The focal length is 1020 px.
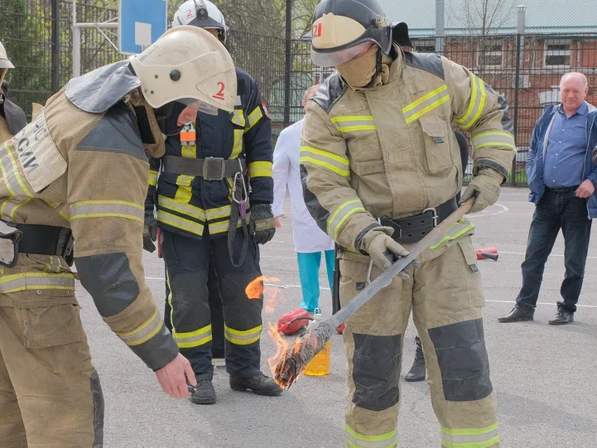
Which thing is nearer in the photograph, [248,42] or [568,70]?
[248,42]

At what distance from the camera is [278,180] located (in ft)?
27.0

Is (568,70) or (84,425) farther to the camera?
(568,70)

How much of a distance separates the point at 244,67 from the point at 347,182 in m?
18.7

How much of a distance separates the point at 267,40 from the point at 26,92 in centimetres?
752

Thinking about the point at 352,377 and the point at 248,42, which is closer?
the point at 352,377

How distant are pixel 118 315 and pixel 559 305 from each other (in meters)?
6.24

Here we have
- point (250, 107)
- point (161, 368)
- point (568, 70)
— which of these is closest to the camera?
point (161, 368)

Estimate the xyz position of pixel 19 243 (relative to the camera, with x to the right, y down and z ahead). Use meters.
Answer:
(-1.04, 0.07, 3.82)

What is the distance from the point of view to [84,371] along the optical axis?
3.93 metres

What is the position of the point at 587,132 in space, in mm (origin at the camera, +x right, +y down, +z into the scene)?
(2553, -804, 9007)

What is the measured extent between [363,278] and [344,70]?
940 millimetres

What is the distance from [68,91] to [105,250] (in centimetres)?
67

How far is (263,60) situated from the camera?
24325 millimetres

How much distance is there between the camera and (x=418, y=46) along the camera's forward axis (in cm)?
3684

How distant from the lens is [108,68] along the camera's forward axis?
386cm

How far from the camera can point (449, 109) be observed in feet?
15.2

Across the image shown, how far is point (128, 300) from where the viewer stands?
353cm

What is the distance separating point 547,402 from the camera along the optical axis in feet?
21.3

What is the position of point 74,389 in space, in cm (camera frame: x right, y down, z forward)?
(-85, 63, 387)

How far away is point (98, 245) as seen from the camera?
350 centimetres

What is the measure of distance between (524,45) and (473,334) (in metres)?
24.6

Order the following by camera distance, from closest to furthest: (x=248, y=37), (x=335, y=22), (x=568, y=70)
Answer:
(x=335, y=22) → (x=248, y=37) → (x=568, y=70)
